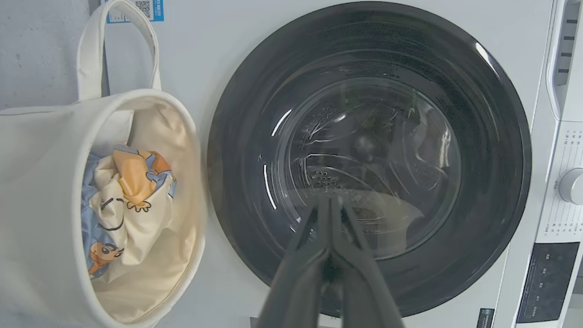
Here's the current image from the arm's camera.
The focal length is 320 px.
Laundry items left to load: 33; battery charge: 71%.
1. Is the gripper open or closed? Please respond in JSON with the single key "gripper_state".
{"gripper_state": "closed"}
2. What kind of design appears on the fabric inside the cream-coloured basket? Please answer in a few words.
Cartoon-like figures
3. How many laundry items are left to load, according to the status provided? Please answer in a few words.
33 items
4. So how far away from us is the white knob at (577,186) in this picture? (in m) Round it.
0.41
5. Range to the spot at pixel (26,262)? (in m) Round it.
0.37
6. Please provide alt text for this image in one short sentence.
A robot gripper is positioned before the round door of a front-loading washing machine, beside a fabric basket of laundry.
